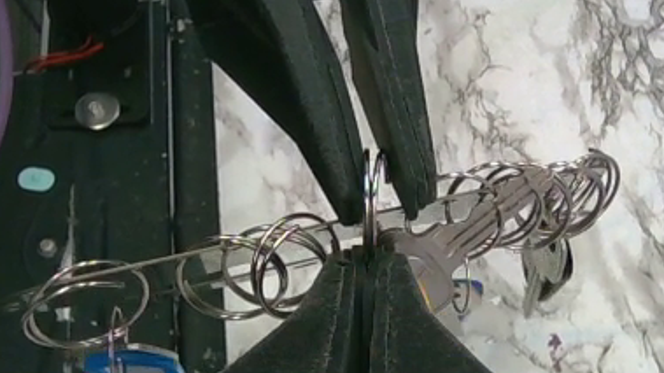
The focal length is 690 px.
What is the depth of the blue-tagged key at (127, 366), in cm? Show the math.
Actual span ≈ 5.6 cm
Endpoints: (83, 367), (179, 365)
Span in pixels = √((179 - 83)² + (367 - 365)²) = 96 px
Distance = focal length · actual span / span in pixels = 690 · 5.6 / 96 = 40.2 cm
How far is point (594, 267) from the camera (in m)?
0.475
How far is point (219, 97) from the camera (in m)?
0.500
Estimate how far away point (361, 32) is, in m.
0.148
